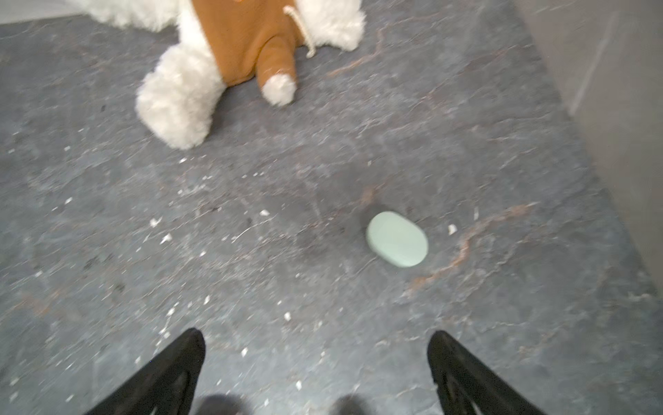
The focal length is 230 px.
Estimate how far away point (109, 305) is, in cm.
24.1
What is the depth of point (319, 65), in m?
0.320
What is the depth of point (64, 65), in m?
0.334
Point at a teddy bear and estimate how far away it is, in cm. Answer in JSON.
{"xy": [240, 38], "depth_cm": 25.2}
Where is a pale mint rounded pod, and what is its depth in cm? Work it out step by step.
Position in the image: (397, 239)
Edge pixels: (369, 222), (424, 257)
Span in pixels = √((424 − 369)² + (257 − 222)²) = 65 px
Real span ≈ 6.1 cm
Depth = focal length × real span / span in pixels = 230 × 6.1 / 65 = 21.6 cm
